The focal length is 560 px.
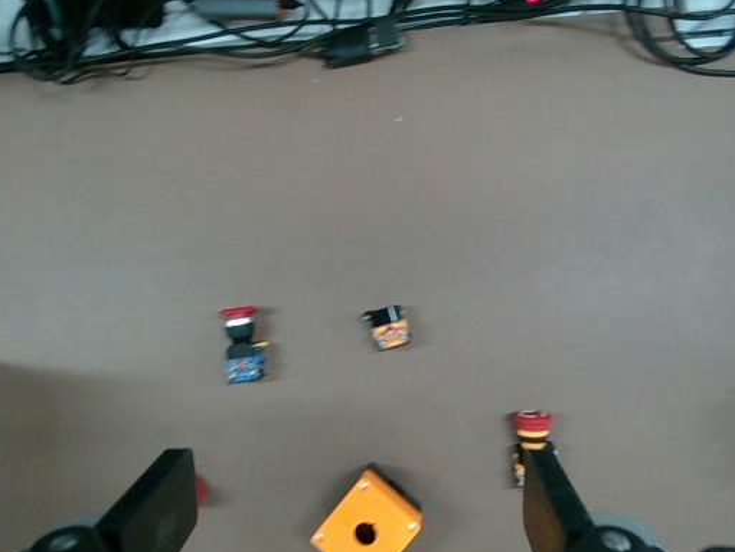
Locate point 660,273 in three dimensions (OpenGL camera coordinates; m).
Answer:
(0.307, 0.003, -0.563)

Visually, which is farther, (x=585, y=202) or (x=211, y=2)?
(x=211, y=2)

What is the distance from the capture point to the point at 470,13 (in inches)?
23.68

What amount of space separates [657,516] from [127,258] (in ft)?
2.072

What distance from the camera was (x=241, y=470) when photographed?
609 mm

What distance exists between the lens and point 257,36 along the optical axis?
2.092 feet

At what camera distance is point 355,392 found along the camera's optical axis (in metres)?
0.598

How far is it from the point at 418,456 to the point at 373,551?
104mm

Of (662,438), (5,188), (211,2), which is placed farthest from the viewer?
(5,188)

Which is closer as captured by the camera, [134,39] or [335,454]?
[335,454]

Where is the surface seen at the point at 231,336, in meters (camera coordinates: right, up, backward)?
(-0.142, -0.064, -0.596)

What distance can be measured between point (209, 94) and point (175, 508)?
58.7 cm

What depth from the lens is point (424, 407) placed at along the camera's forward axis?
0.586 m

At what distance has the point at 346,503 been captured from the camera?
0.528 meters

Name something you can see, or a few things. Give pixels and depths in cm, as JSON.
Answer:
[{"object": "cube", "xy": [366, 531], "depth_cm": 53.0}]

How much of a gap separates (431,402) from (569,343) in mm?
158

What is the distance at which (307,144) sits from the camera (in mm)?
628

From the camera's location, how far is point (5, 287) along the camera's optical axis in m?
0.666
